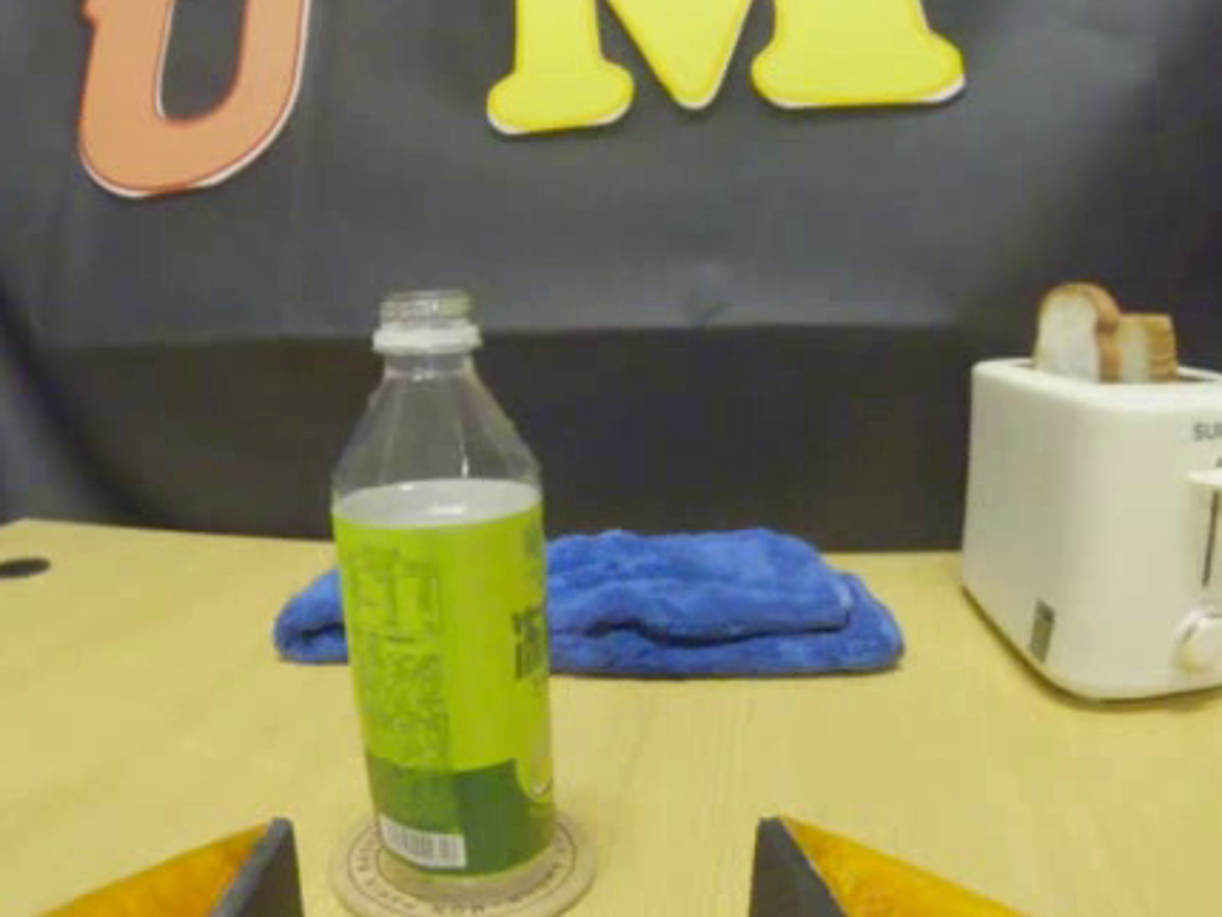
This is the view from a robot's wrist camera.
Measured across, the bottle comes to 5.6 centimetres.
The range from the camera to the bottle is 24.1 centimetres.
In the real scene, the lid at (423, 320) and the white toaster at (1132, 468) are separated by 28.8 centimetres, point to point.
